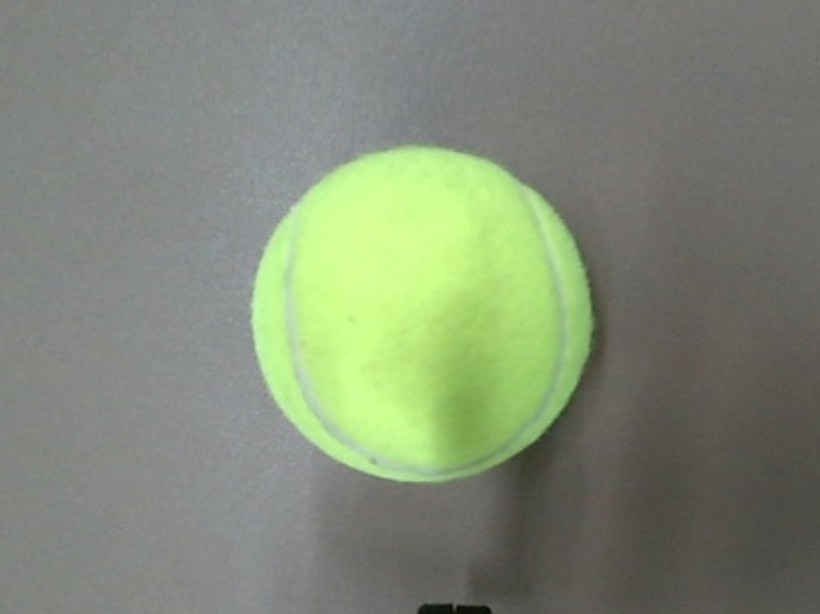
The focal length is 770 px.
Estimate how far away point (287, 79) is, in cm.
16.6
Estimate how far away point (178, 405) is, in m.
0.173
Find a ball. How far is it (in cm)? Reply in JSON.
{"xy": [421, 312], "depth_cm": 13.3}
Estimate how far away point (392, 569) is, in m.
0.175
